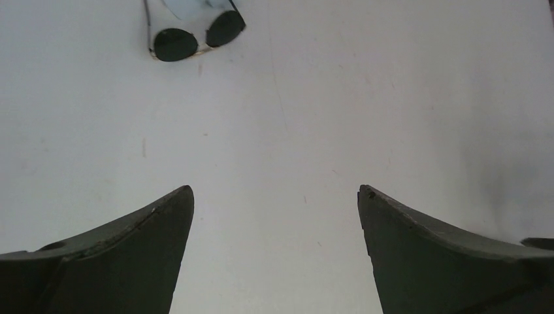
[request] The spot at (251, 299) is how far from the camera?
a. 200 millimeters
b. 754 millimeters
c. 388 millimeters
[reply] c
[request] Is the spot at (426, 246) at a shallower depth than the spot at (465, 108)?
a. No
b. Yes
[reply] b
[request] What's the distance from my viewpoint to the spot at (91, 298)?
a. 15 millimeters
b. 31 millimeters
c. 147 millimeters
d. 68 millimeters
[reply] d
